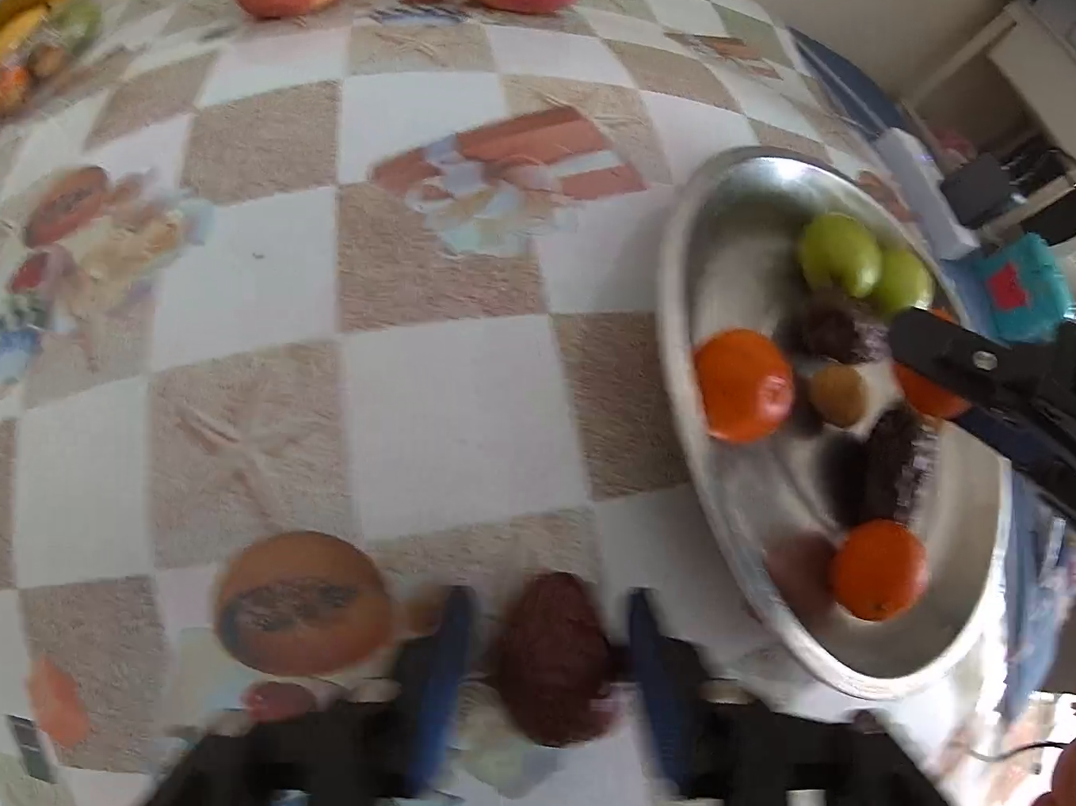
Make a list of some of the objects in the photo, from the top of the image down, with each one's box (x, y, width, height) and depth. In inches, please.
1. silver metal tray: [658, 147, 351, 554], 6.3 in
2. green fruit: [798, 213, 84, 85], 6.3 in
3. orange fruit: [893, 310, 79, 110], 4.5 in
4. orange fruit: [693, 329, 102, 114], 5.2 in
5. small brown nut: [809, 363, 59, 65], 6.2 in
6. orange fruit: [830, 520, 99, 102], 5.3 in
7. dark red fruit: [492, 572, 124, 175], 4.2 in

